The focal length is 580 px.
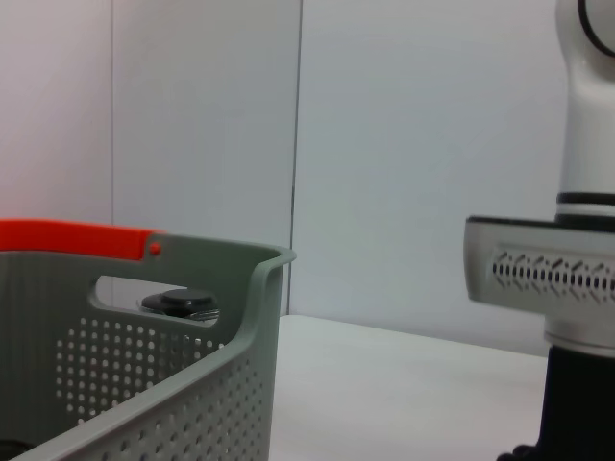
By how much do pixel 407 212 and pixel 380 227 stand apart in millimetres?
46

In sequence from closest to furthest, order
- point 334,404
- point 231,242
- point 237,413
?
1. point 237,413
2. point 231,242
3. point 334,404

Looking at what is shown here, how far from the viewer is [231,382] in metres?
0.301

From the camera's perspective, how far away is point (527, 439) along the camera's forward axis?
55.0 centimetres

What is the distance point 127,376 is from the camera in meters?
0.442

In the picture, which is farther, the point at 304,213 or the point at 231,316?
the point at 304,213

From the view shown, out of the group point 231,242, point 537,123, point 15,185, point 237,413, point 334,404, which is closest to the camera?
point 237,413

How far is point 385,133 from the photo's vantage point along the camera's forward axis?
0.850 m

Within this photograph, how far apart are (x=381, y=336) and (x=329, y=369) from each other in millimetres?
164

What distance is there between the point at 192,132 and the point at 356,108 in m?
0.294

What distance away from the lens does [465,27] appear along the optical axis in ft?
2.633

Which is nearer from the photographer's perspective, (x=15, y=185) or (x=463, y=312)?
(x=15, y=185)

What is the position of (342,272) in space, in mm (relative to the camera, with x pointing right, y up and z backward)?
(64, -58, -894)

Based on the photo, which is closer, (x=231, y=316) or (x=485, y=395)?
(x=231, y=316)

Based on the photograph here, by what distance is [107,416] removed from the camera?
0.210 meters

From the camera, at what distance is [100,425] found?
0.203 metres

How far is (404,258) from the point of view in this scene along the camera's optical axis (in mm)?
863

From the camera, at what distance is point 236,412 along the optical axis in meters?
0.313

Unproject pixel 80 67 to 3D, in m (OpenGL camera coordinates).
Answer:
(-0.190, 0.144, -0.508)

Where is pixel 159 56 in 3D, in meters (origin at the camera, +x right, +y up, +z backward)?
(-0.144, 0.181, -0.598)

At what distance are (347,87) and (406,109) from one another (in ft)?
0.308

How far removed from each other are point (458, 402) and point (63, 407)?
0.391 metres

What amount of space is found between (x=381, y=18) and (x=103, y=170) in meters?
0.484
